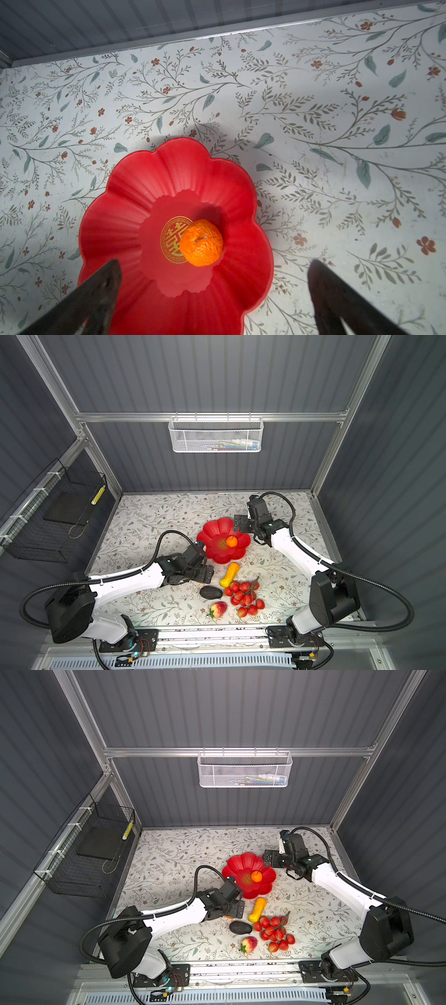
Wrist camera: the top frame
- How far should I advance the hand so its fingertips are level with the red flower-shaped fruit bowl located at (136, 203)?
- 17.1cm
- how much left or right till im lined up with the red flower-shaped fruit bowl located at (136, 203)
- 11.8cm to the left
